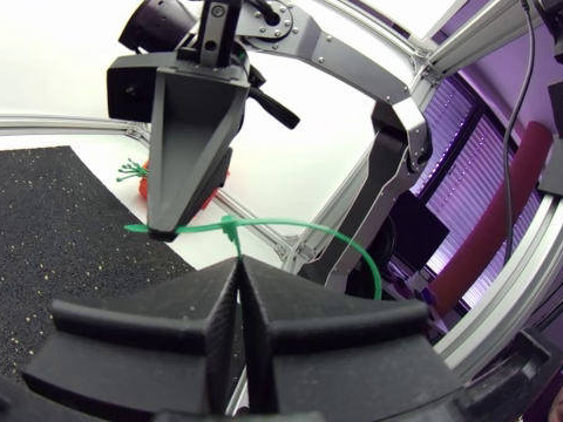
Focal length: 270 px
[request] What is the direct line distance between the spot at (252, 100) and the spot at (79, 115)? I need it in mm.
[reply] 538 mm
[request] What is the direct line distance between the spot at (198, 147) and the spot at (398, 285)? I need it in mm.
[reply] 1837 mm
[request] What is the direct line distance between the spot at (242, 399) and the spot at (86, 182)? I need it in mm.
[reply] 487 mm
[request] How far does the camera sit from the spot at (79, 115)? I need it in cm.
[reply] 56.2 cm
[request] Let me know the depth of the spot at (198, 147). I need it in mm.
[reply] 121 mm
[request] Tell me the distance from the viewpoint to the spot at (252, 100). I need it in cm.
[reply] 77.4 cm
